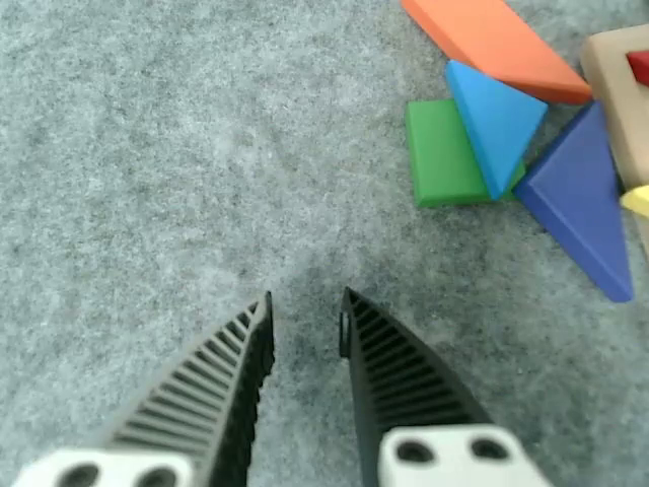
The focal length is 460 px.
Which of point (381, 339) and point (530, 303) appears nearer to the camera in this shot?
point (381, 339)

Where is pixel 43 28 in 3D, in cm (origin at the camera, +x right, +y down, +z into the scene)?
(-10.7, -8.6, 17.6)

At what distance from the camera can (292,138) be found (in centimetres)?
15.8

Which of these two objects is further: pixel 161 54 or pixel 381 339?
pixel 161 54

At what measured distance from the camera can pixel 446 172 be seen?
141mm

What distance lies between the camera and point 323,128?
6.22 inches

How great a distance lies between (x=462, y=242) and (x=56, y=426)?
0.459 ft

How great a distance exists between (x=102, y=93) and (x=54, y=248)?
0.192 feet

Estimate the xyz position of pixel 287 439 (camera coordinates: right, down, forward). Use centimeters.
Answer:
(-1.0, 5.6, 13.7)

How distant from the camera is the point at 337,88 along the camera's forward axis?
0.161 metres

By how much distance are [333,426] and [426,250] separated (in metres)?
0.062

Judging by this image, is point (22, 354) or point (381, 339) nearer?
point (381, 339)

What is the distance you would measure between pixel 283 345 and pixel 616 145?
0.418 feet

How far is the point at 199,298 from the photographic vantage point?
0.147 m

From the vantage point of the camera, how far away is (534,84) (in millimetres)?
143

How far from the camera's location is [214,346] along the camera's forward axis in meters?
0.108

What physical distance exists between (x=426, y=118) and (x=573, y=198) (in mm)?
52

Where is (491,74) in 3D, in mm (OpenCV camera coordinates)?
(53, -56, 144)

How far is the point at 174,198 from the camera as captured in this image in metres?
0.156

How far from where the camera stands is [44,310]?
5.92 inches

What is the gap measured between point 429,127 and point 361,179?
0.027 metres
